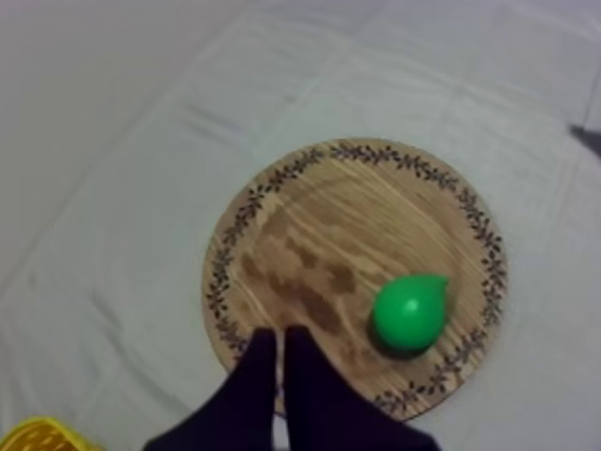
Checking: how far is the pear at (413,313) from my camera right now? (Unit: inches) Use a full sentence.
Looking through the camera, the pear at (413,313) is about 15.6 inches away.
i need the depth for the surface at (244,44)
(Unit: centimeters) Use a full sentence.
The distance between the lens and the surface at (244,44) is 69.0 centimeters.
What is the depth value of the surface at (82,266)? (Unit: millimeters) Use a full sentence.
Measured from the camera, the surface at (82,266) is 572 millimeters away.
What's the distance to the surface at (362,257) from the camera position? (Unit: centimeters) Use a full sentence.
Along the camera's viewing axis, the surface at (362,257) is 49.5 centimeters out.
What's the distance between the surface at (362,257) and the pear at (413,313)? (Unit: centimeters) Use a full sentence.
Measured point to point, the surface at (362,257) and the pear at (413,313) are 11.2 centimeters apart.
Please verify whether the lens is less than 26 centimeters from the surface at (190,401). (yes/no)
No.
